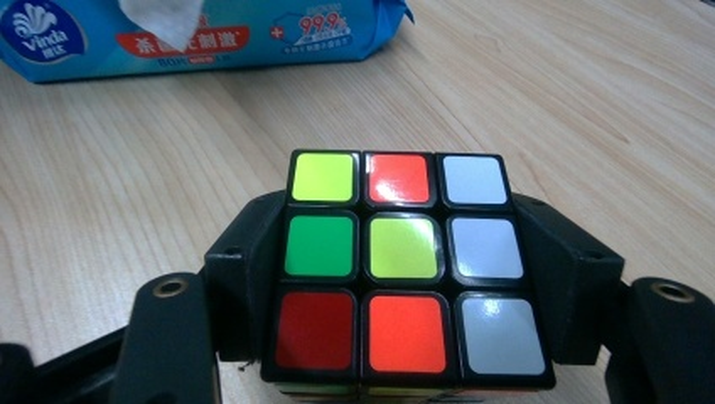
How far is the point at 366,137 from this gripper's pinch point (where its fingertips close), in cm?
8.1

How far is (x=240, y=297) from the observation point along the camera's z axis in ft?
0.201

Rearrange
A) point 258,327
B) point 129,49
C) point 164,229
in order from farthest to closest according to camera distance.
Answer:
point 129,49 > point 164,229 > point 258,327

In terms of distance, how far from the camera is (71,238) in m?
0.143

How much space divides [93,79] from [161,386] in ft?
0.693

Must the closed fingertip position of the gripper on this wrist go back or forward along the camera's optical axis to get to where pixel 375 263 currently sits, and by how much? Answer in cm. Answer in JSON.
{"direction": "back", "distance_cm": 4.1}

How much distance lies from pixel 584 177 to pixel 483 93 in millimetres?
70

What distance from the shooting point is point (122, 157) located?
167 millimetres

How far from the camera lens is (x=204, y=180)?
16.3 cm

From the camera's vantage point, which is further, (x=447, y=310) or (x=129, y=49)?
(x=129, y=49)

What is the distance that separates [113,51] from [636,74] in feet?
0.973

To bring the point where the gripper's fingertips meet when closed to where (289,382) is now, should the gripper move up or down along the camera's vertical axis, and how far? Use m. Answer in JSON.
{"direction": "down", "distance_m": 0.024}

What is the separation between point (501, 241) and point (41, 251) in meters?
0.164

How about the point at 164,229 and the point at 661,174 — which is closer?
the point at 164,229

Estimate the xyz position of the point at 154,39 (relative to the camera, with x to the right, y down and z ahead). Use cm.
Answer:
(-9.7, -7.8, 17.4)

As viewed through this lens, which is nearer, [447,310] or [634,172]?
[447,310]

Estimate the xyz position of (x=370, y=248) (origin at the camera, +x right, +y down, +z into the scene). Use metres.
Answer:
(0.003, 0.009, 0.074)

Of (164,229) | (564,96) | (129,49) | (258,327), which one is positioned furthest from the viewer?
(564,96)

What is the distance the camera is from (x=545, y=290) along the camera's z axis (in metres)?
0.068

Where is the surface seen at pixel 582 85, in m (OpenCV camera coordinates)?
(0.135, -0.070, 0.218)

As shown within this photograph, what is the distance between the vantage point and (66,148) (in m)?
0.168

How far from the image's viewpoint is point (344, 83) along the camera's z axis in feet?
0.674

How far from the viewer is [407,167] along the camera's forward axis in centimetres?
8.5

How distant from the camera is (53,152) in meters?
0.166

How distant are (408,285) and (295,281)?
21 millimetres

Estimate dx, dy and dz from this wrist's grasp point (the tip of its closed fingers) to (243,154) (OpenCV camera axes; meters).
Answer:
(-0.062, -0.029, 0.060)

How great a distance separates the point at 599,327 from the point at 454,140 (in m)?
0.134
